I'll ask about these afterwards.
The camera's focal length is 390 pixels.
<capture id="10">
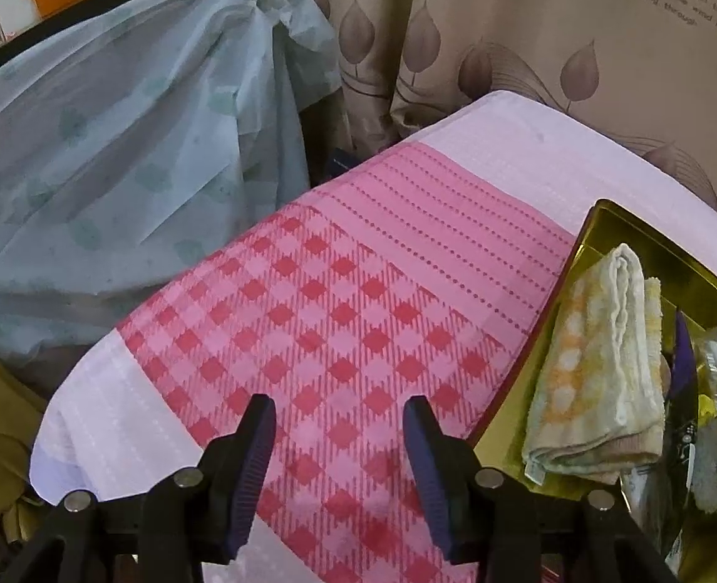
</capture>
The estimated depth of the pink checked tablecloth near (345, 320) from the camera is 22 cm.
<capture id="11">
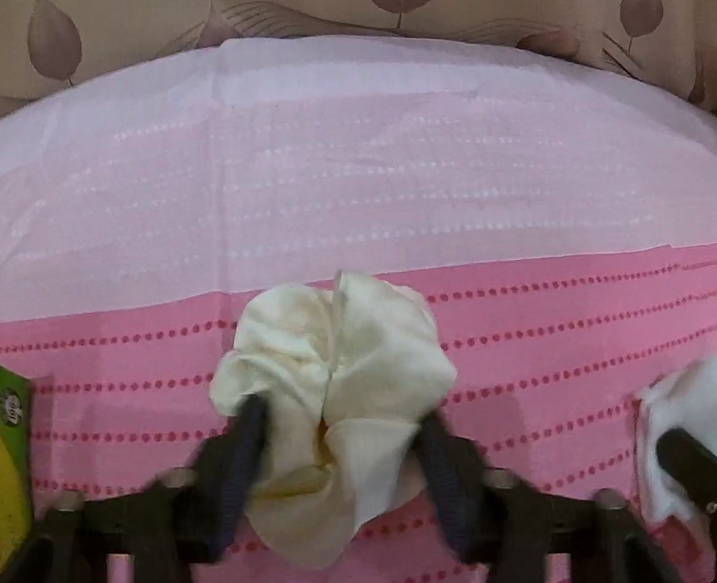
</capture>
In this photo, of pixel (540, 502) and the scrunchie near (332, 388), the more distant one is the scrunchie near (332, 388).
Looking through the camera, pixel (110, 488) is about 10 cm away.
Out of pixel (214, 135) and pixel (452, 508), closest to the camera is pixel (452, 508).
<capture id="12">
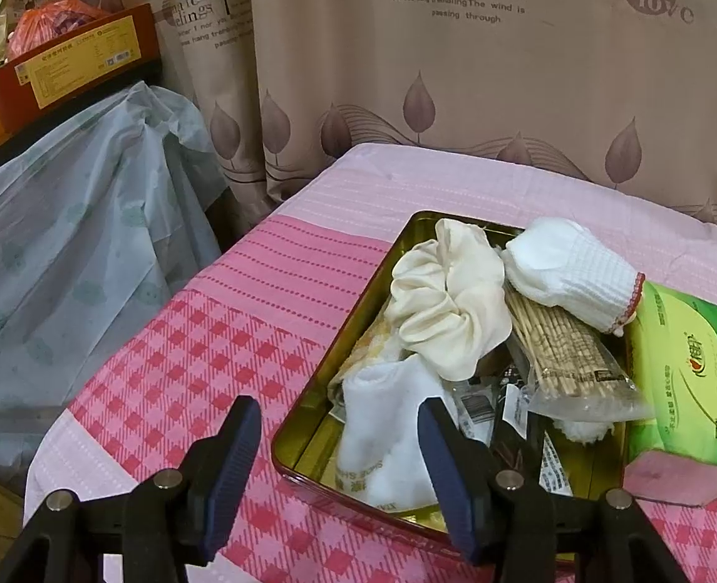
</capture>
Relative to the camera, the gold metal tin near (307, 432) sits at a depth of 21 cm.
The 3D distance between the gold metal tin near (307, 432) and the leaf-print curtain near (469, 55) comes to 44 cm.
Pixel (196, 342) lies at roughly 29 cm from the camera.
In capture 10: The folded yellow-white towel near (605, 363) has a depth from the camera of 15 cm.
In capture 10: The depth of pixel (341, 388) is 20 cm.
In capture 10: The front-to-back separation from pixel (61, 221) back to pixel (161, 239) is 12 cm.
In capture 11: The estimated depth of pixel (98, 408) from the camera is 12 cm.
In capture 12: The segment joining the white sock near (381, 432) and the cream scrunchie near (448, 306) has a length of 7 cm.
